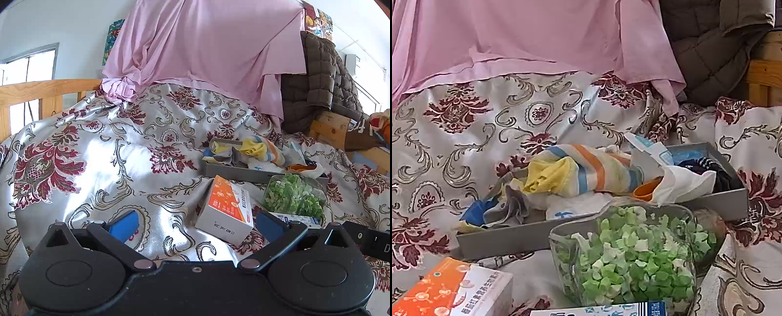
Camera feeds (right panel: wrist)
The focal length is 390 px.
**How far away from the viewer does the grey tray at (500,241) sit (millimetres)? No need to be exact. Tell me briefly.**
455mm.

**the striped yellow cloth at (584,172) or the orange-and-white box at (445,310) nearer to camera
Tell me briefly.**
The orange-and-white box is closer.

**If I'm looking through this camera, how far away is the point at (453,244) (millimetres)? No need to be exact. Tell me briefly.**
It's about 504mm away.

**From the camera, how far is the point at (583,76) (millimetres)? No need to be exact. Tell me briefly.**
923mm or so.

